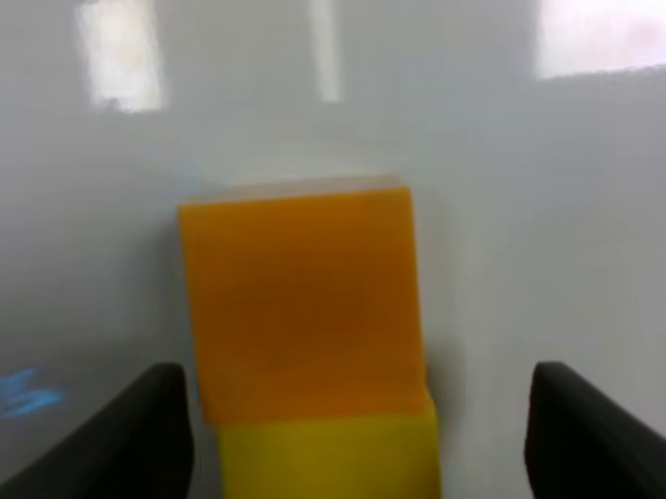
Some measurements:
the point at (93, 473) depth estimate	8.3 cm.
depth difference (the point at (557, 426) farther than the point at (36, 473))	2.2 cm.
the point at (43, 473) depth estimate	8.3 cm.
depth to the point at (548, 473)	10.9 cm.
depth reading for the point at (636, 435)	8.9 cm.
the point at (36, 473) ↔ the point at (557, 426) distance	7.8 cm.
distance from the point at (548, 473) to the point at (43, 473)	7.9 cm.
